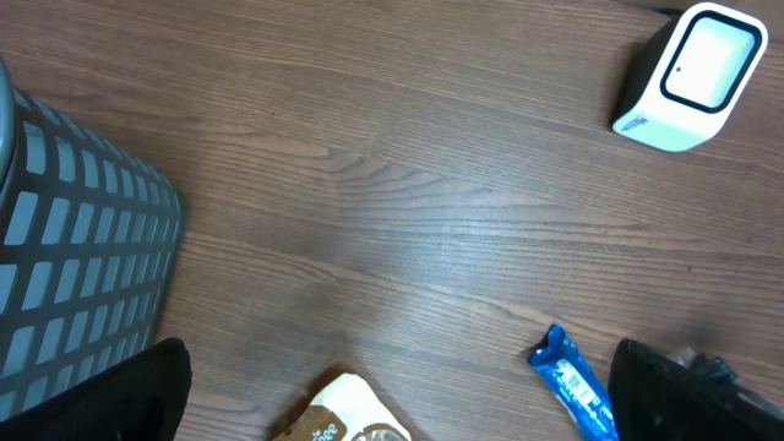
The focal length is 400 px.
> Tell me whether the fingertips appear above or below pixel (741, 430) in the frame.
above
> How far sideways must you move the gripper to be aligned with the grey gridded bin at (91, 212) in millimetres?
187 millimetres left
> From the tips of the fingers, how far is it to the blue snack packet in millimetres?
389 millimetres
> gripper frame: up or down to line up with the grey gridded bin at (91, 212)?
down
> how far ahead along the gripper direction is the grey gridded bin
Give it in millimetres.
150 millimetres
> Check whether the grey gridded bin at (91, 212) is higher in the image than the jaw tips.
yes
